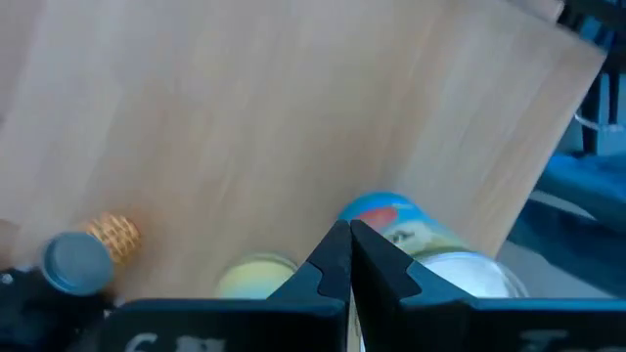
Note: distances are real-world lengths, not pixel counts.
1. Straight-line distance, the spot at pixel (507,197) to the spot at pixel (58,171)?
42.7 centimeters.
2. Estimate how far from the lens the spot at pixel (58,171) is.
33.7 centimeters.
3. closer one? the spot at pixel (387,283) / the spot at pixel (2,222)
The spot at pixel (387,283).
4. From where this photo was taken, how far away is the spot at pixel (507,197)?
21.9 centimeters.
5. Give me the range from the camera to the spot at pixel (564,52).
20.0 centimeters.
